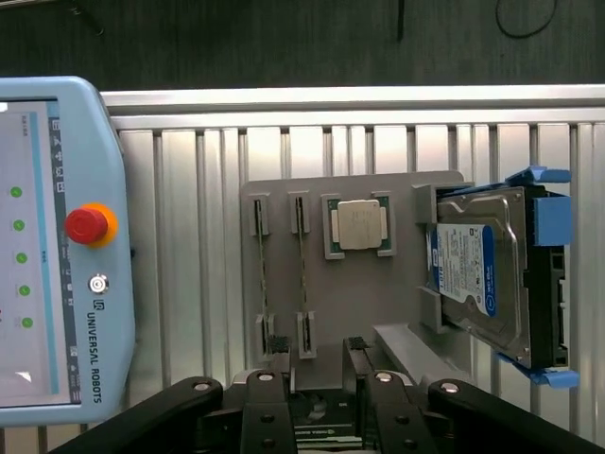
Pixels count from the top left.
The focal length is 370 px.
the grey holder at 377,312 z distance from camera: 14 in
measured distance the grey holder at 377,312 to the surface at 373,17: 46 in
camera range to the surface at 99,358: 12 in
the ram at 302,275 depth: 13 in
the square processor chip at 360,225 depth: 13 in
